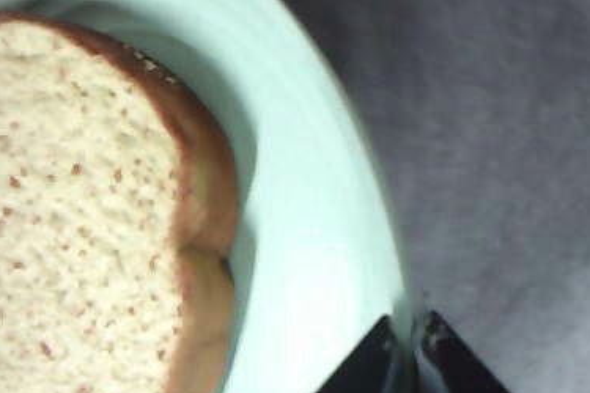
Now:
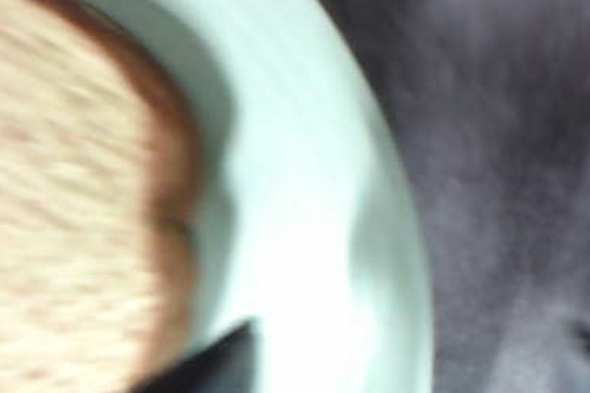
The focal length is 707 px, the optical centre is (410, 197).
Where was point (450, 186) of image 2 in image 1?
out of view
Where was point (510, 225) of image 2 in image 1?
out of view
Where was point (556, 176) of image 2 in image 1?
out of view
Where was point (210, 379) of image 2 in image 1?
on the gripper
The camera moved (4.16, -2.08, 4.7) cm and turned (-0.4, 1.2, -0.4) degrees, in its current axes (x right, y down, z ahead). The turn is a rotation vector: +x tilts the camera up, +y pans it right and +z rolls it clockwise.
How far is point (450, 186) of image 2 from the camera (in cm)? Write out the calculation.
Match in image 1: out of view, so can't triangulate
Depth by eye ≈ 15.0 cm
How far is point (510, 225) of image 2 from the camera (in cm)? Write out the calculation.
Match in image 1: out of view, so can't triangulate
Depth by eye ≈ 14.8 cm
